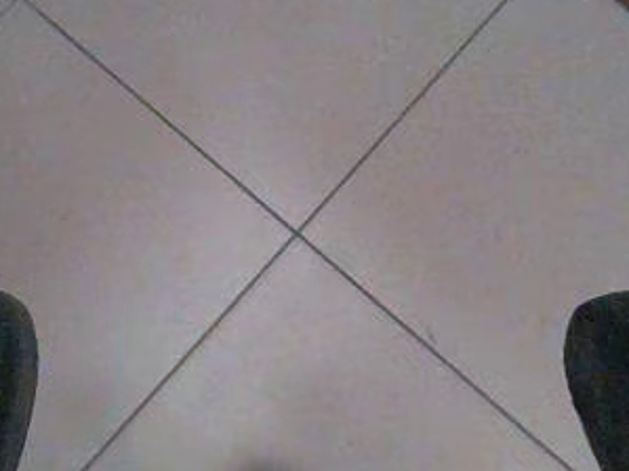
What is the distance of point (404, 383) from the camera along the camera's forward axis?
25.33 inches

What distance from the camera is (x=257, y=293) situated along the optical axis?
65.5 centimetres

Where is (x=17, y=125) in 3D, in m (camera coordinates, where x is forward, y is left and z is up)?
(0.671, 0.244, 0.091)

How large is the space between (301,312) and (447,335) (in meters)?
0.112

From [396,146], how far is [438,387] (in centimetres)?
19.1

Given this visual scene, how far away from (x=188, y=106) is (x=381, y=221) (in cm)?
18.1

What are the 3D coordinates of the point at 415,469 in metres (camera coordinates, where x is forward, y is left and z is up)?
(0.632, -0.074, -0.176)

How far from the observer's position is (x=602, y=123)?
686 mm

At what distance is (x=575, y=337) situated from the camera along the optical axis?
4.10 inches

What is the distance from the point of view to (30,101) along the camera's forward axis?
675 millimetres

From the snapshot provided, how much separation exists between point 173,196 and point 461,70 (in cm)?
25.2

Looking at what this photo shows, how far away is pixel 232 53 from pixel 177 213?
0.456 ft

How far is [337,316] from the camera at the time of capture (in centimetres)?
65.2

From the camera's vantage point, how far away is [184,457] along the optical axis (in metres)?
0.631

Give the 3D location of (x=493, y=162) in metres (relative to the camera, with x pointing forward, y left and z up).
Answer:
(0.676, -0.138, 0.057)

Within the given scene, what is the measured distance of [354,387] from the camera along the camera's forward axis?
0.643 meters

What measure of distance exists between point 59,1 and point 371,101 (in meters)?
0.273

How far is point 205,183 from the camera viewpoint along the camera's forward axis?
2.190 feet
